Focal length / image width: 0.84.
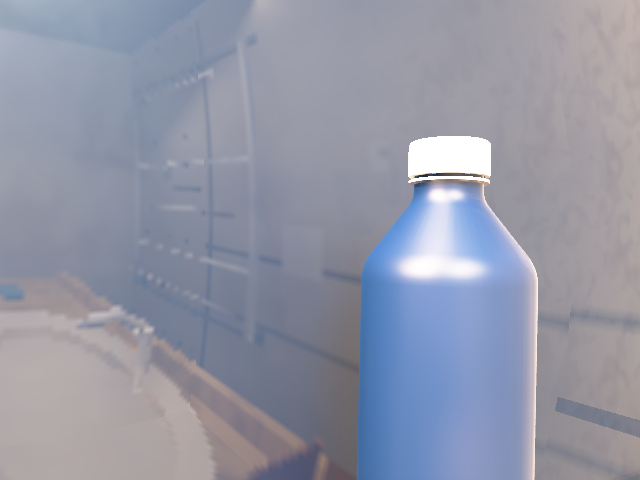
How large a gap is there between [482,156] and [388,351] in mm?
108

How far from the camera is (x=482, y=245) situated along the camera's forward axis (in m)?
0.25

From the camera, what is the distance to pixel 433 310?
24.2 cm

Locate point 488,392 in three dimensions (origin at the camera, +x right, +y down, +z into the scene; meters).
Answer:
(0.075, 0.068, 0.240)

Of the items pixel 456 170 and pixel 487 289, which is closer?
pixel 487 289

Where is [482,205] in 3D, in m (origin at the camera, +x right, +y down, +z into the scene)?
(0.081, -0.017, 0.269)

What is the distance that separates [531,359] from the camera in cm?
25.5

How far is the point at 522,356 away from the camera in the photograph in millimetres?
249

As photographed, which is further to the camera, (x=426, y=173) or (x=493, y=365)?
(x=426, y=173)

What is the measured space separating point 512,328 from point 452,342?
0.03m

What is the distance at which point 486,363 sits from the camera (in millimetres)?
240

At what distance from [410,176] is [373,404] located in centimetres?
11.8

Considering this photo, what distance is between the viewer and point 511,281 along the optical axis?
24.5 centimetres

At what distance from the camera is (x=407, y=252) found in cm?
25.5

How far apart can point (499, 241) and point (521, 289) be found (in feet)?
0.08

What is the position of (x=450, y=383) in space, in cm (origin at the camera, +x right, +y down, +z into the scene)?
(5.8, 6.4, 24.0)

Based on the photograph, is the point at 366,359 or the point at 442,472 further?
the point at 366,359

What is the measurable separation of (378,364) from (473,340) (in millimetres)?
48

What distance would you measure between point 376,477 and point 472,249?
0.390ft

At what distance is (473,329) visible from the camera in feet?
0.79

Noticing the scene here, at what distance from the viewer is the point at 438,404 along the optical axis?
9.48 inches
